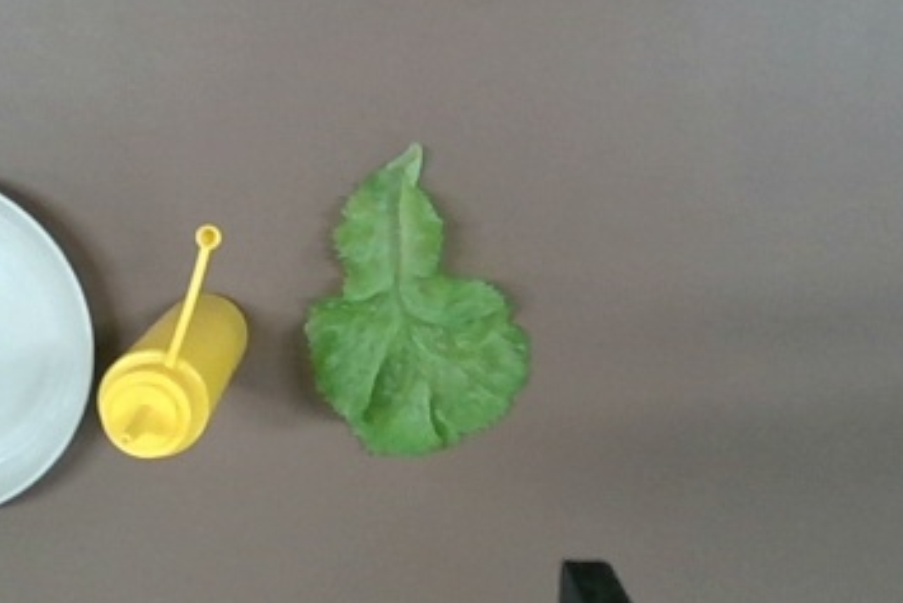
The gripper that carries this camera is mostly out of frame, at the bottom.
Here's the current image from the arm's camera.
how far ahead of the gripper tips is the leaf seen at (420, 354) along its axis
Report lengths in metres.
0.369 m or so.
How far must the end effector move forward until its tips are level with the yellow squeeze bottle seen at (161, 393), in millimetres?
Roughly 237 mm ahead of the tips.
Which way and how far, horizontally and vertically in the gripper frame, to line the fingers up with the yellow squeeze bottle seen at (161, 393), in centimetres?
Go 6.2 cm to the left and 3.7 cm down.
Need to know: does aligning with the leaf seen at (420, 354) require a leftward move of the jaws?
no
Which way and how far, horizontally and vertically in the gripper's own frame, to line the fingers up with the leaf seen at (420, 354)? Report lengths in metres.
To line the gripper up with the leaf seen at (420, 354) in its own frame, it should move 0.056 m to the right and 0.054 m down.
